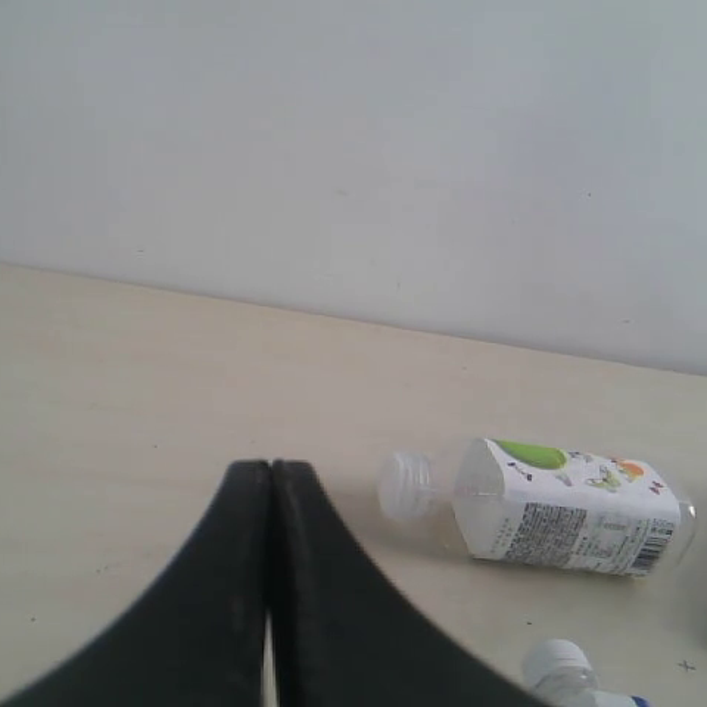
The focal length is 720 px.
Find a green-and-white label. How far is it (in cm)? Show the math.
Location: (569, 508)
Endpoints: (570, 567), (587, 453)
Apparent size = sqrt((587 - 570)**2 + (567 - 453)**2) = 115 px
Actual size ~ 6.9 cm
Distance from the camera = focal length * actual size / apparent size = 720 * 6.9 / 115 = 43.2 cm
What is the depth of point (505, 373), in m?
0.682
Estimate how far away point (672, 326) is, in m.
0.766
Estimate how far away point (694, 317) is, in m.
0.762
